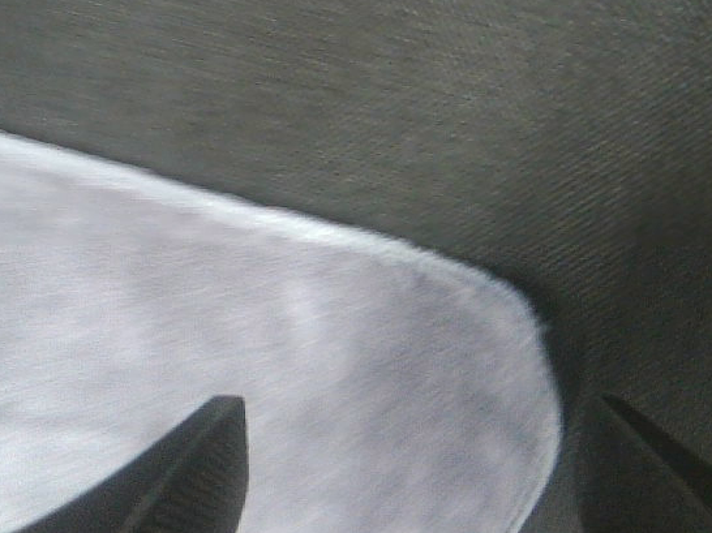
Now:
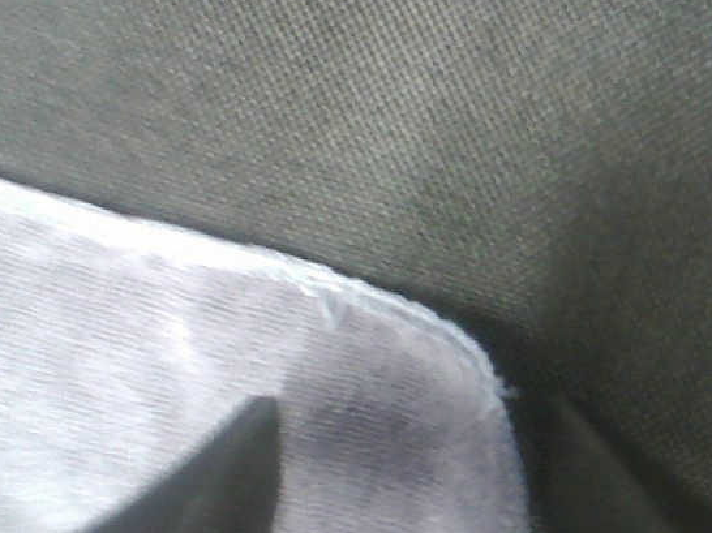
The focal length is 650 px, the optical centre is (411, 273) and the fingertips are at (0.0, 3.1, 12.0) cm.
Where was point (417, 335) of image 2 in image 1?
[473, 294]
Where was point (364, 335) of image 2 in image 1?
[431, 296]
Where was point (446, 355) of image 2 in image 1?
[494, 307]
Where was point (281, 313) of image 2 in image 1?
[368, 279]
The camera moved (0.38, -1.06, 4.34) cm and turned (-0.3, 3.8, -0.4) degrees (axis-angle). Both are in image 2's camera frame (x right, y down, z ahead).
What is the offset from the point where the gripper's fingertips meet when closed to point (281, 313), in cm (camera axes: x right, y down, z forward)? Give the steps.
Same point in image 1: (368, 279)
Lens distortion: small
Without the rotation = (368, 279) rotated by (0.3, -3.8, 0.4) degrees = (324, 275)
Parallax in x = 324 - 281 = 43 px
Pixels from centre = 324 - 411 = -87 px
Depth = (focal length · move right - pixels from centre · move ahead) / parallax = (650 · 0.38 - (-87) · 4.34) / 43 = (247 - (-377.58)) / 43 = 624.58 / 43 = 14.5 cm
Right of the camera = (x - centre x) · depth / focal length = (281 - 411) · 14.5 / 650 = -2.9 cm
Down from the camera = (y - centre y) · depth / focal length = (313 - 273) · 14.5 / 650 = 0.9 cm
Offset = (right, down, depth) - fingertips = (-2.9, 0.9, 14.5) - (0.0, 3.1, 12.0) = (-2.9, -2.2, 2.5) cm
Is that point where the fingertips would close? no
